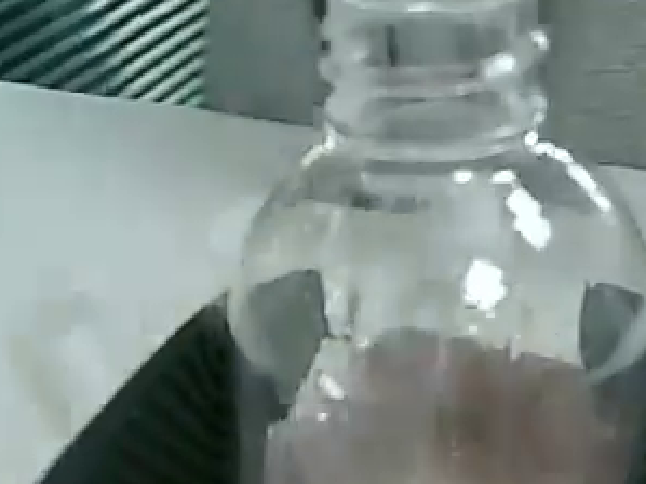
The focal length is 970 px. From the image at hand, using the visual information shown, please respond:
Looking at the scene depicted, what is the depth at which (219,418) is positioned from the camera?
0.362ft

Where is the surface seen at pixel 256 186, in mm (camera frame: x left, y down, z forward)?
(37, -31, 558)

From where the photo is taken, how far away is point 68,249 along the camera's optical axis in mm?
521

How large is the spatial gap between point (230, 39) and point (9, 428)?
0.26 metres

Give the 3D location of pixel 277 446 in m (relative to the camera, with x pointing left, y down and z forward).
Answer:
(0.004, 0.021, 0.103)

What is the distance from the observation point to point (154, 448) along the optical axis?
0.335 ft

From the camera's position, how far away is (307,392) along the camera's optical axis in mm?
101

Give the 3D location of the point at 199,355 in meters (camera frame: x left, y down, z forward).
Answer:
(0.014, 0.013, 0.115)

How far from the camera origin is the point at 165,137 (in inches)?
24.56

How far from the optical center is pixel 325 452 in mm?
101

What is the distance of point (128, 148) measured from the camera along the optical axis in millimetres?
618

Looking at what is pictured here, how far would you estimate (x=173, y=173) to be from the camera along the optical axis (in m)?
0.58

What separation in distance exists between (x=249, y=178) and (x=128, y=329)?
144 mm

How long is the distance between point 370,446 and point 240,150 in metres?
0.51

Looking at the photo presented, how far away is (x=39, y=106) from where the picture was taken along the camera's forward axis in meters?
0.68
